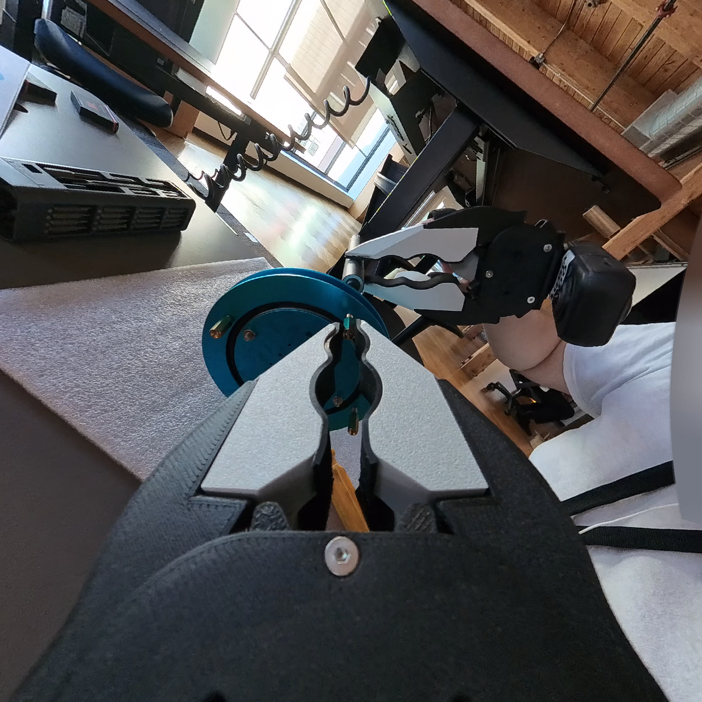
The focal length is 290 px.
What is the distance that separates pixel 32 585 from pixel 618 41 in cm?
524.4

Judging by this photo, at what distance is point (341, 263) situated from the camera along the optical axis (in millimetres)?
842

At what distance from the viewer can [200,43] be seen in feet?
8.49

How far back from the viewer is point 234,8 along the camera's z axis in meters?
2.55

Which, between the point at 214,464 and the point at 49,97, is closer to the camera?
the point at 214,464

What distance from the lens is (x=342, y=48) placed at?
3961 mm

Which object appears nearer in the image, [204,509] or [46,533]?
[204,509]

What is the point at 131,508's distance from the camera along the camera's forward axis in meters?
0.06

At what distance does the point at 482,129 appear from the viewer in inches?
24.59

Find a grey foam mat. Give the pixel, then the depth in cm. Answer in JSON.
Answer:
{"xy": [114, 323], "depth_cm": 19.8}

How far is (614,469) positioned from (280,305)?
0.29 metres

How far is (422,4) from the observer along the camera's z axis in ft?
1.75

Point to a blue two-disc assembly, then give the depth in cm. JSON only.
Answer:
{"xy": [243, 304], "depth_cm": 16.2}

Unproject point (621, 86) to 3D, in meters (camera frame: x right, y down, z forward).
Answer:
(3.016, -2.955, 3.290)

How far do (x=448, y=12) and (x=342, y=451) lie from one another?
76.2 centimetres

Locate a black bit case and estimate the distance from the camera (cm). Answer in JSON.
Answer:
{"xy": [95, 212], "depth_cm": 23.0}

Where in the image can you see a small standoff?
(348, 327)

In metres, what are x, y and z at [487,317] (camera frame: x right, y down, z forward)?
(0.116, -0.028, 0.251)

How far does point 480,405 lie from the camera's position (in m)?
3.08

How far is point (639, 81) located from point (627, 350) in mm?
5040

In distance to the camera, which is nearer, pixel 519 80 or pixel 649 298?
pixel 519 80
